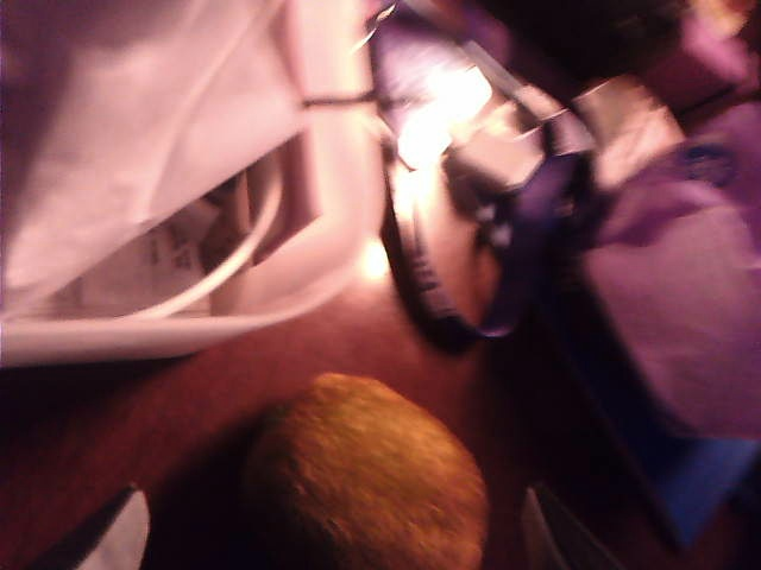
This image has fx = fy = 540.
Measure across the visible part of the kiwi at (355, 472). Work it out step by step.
Real span ≈ 6.3 cm
Edge pixels: (245, 472), (479, 472)
Apparent span = 479 − 245 = 234 px
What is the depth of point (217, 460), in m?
0.163
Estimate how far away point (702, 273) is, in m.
0.188
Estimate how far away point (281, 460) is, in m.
0.134
